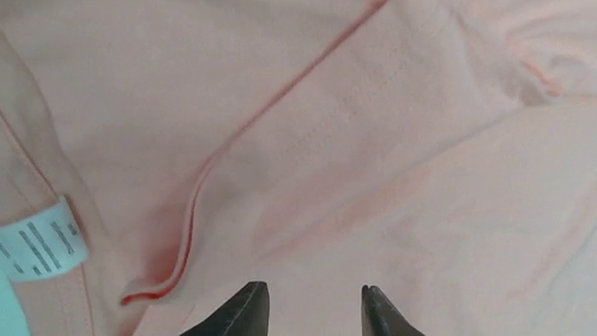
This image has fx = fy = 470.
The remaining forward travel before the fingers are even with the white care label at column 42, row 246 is 2.8 centimeters.
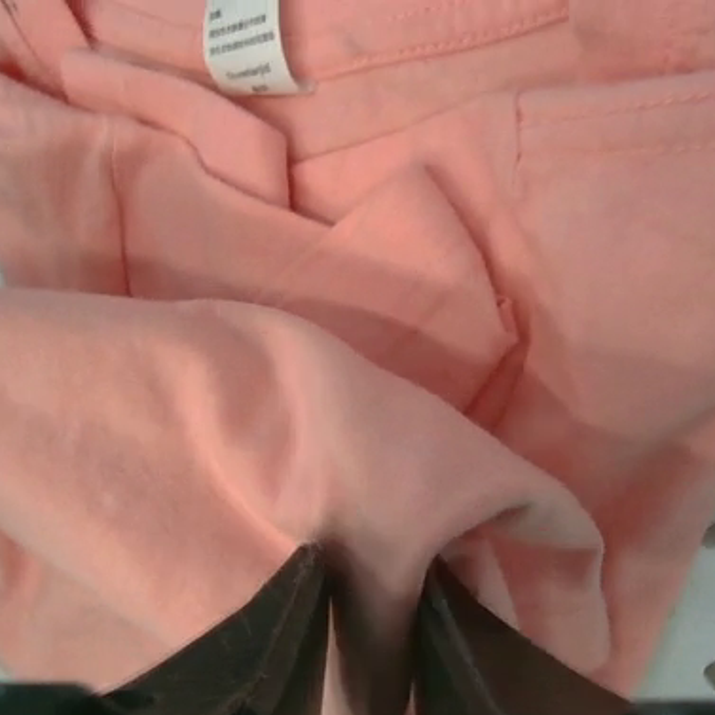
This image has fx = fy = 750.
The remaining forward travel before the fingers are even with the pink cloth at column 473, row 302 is 5.4 centimeters.
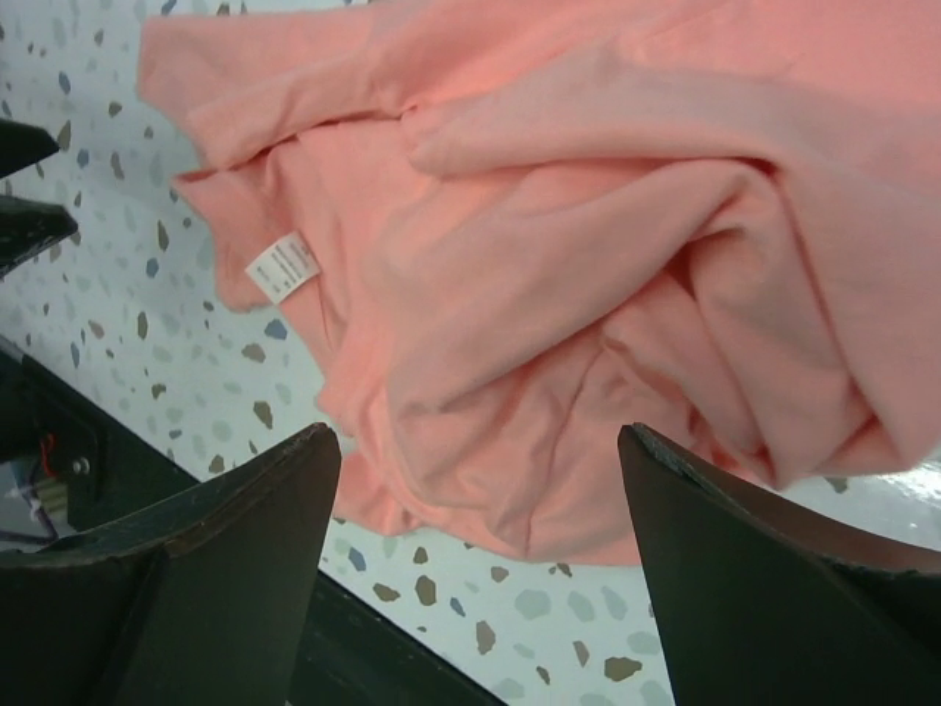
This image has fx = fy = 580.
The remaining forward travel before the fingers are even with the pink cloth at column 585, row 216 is 5.4 centimeters.
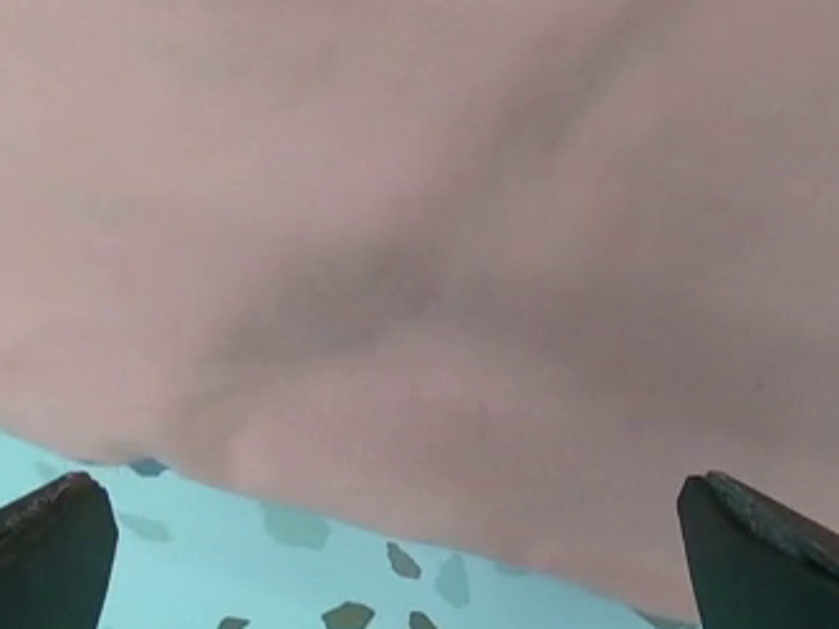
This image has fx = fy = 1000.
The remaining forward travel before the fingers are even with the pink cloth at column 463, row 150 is 6.7 centimeters.
